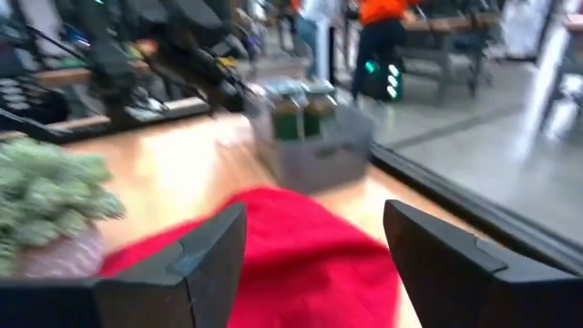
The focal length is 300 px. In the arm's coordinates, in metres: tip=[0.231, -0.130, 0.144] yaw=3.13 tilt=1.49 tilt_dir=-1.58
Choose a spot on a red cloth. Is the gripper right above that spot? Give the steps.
Red cloth: at (272, 238)
Spot straight below the gripper: below the picture
Gap right in the picture: about -0.030 m
Gap up in the picture: about 0.114 m
Picture right, in the arm's axes = (cos(yaw), sin(yaw)) = (cos(3.13), sin(3.13)) = (-1.000, 0.012)
Picture up, in the arm's axes = (-sin(yaw), cos(yaw)) = (-0.012, -1.000)
Move = gap right * picture right + gap up * picture up = -0.030 * (-1.000, 0.012) + 0.114 * (-0.012, -1.000) = (0.029, -0.114) m
Goal = tip + move = (0.231, -0.130) + (0.029, -0.114) = (0.260, -0.244) m
Distance to move = sqrt(0.029^2 + (-0.114)^2) = 0.118 m
Lined up (within 0.02 m)? 0.118 >= 0.02, so no
